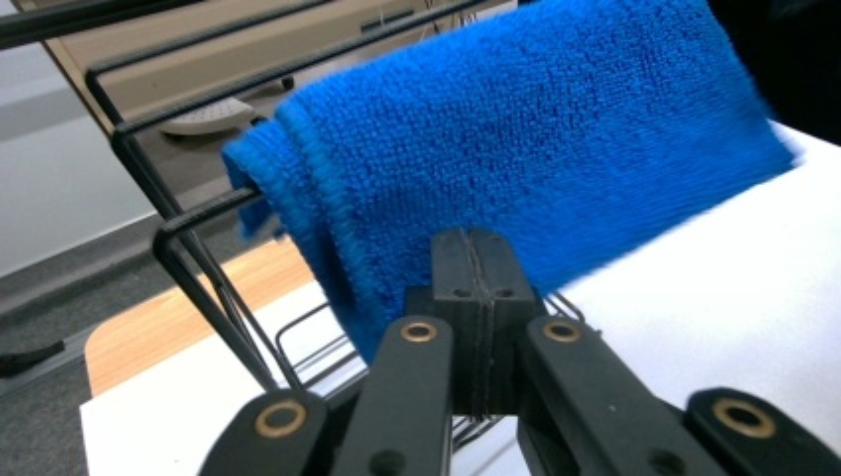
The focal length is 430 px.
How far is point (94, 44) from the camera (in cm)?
101.8
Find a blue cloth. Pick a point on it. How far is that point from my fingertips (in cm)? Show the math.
Where the fingertips would meet: at (457, 266), depth ≈ 11.4 cm
Blue cloth: at (562, 127), depth ≈ 13.0 cm
Forward = object depth - fingertip depth = 13.0 - 11.4 = 1.6 cm
Right of the fingertips ≈ 3.3 cm
Down from the fingertips ≈ -4.1 cm
Distance = √(forward² + right² + down²) = √(1.6² + 3.3² + (-4.1)²) = 5.5 cm
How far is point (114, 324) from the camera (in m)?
0.41
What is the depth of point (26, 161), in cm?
103.6
